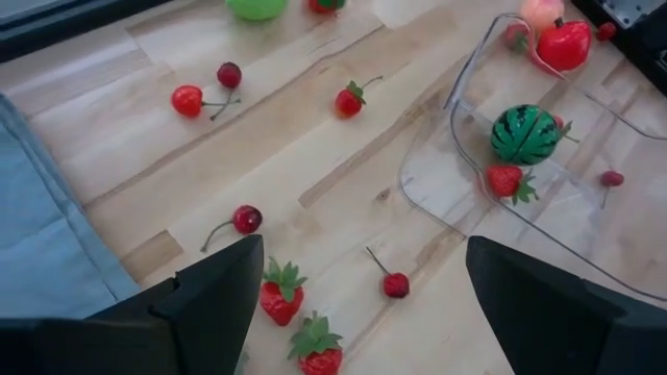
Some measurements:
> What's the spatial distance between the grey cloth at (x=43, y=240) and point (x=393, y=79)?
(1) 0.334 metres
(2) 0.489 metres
1
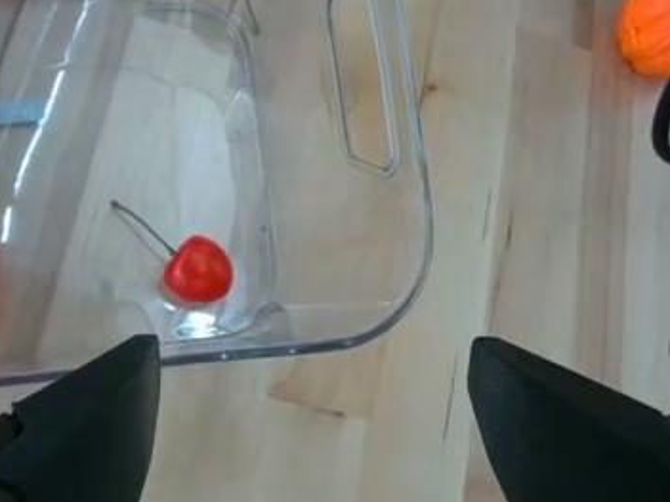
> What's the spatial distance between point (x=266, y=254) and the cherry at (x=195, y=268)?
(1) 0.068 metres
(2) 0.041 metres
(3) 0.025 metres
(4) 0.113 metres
2
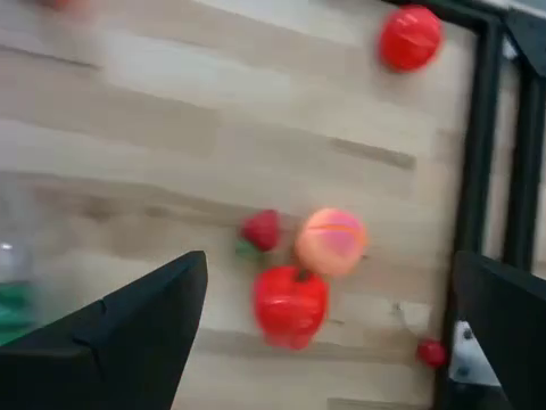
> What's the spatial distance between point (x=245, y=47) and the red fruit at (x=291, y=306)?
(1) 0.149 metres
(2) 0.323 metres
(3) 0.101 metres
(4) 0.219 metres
4
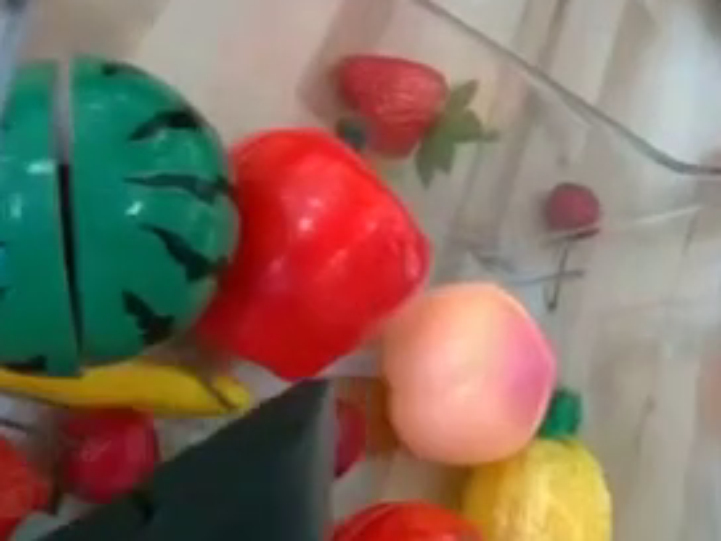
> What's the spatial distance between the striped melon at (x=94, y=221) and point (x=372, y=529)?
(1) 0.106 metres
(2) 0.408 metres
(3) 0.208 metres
1
